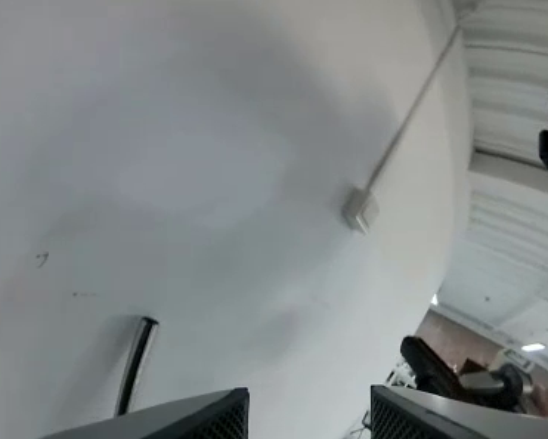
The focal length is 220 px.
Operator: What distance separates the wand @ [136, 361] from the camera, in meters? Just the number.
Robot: 0.304
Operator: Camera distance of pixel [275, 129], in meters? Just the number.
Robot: 0.394
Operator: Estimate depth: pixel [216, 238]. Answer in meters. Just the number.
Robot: 0.376
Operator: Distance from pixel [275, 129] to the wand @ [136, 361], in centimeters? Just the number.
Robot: 45.9
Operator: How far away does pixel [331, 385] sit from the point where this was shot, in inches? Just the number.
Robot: 32.6
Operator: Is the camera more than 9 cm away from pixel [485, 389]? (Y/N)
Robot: Y.
